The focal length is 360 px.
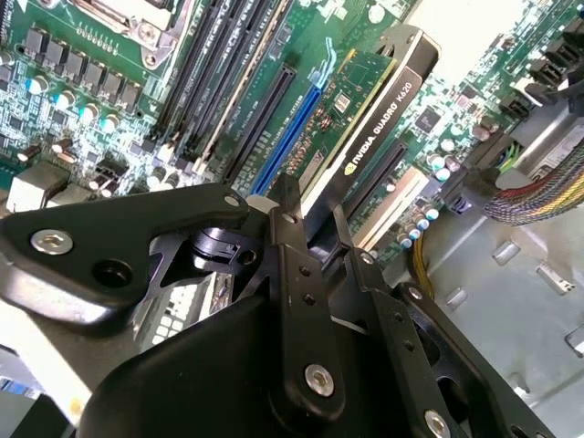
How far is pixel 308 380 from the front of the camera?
0.06 metres

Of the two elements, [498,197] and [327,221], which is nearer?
[327,221]

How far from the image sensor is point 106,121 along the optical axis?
0.680ft

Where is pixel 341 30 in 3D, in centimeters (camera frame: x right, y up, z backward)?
(2.7, 10.0, -19.1)

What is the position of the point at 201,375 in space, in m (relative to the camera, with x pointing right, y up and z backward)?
(-0.015, -0.027, -0.061)

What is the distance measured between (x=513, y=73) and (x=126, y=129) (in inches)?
8.97

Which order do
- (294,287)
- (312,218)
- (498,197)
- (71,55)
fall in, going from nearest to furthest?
(294,287) < (312,218) < (498,197) < (71,55)

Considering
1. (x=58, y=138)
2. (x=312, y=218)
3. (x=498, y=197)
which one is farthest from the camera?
(x=58, y=138)

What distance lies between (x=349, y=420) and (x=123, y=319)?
4.5 cm

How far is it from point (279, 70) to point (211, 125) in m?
0.05

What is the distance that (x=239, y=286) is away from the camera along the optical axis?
4.37 inches

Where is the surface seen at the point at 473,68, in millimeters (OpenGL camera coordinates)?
(103, 85, -203)

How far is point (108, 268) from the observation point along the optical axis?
0.07 meters

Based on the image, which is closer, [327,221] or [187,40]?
[327,221]

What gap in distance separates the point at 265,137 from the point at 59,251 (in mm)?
166

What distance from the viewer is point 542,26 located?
193 millimetres

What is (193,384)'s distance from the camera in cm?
5.9

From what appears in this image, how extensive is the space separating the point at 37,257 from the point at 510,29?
0.24 m

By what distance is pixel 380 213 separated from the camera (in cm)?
23.6

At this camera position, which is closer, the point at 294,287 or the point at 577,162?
the point at 294,287

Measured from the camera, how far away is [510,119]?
0.710ft

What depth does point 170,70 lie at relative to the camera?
0.652 feet

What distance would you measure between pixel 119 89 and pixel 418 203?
0.20 metres
